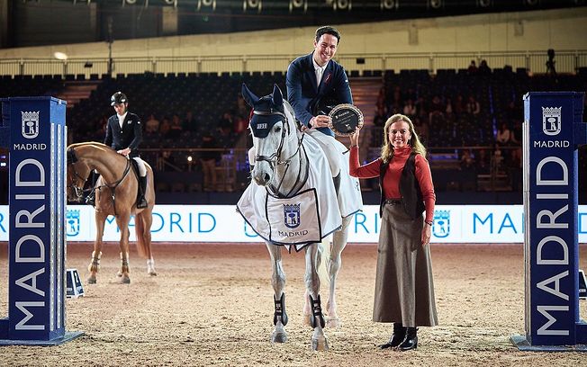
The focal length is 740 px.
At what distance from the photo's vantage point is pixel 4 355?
6230mm

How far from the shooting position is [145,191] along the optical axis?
12.3 m

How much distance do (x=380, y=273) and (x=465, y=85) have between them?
19.9 m

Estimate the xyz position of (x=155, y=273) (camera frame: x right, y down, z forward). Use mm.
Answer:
(-2339, 1531, 12484)

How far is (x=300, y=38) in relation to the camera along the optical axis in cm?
2845

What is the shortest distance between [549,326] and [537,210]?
104 cm

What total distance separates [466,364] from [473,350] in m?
0.61

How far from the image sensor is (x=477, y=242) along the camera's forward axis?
1780 cm

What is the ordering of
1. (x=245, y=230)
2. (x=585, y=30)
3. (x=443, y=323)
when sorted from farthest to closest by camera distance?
(x=585, y=30), (x=245, y=230), (x=443, y=323)

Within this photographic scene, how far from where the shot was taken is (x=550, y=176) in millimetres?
6535

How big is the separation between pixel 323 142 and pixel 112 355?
2.88m

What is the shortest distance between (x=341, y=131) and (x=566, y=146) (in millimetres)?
2002

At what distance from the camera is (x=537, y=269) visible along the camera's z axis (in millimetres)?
6527

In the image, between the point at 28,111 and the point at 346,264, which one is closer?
the point at 28,111

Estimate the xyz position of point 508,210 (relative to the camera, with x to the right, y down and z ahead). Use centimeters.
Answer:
(504, 62, 1733)

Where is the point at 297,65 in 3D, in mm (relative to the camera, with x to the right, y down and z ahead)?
(41, -1208, 7527)

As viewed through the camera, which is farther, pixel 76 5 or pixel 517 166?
pixel 76 5

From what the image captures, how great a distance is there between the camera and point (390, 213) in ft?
21.9

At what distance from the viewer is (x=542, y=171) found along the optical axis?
6.55m

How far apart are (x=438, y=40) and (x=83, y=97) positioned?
44.7 feet

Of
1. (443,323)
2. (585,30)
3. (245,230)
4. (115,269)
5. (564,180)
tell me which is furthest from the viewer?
(585,30)

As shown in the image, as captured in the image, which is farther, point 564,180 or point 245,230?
point 245,230

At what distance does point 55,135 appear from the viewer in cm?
690
